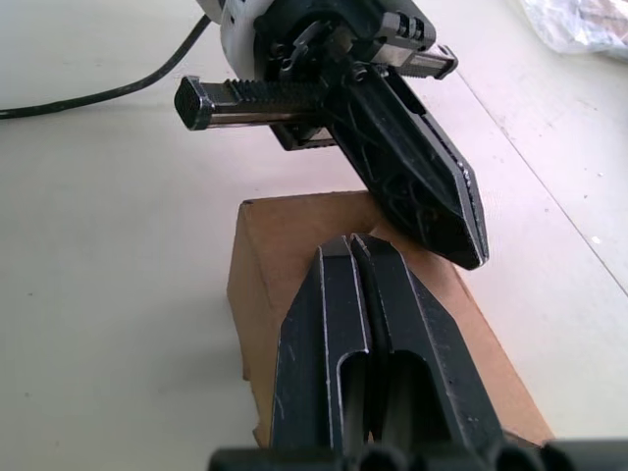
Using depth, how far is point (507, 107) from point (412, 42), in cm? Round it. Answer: 24 cm
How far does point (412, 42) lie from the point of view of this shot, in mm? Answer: 130 mm
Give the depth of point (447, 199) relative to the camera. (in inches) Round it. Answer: 4 in
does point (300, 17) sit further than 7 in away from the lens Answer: no
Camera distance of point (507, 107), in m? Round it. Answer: 0.32 m
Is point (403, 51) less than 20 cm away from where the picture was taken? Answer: yes
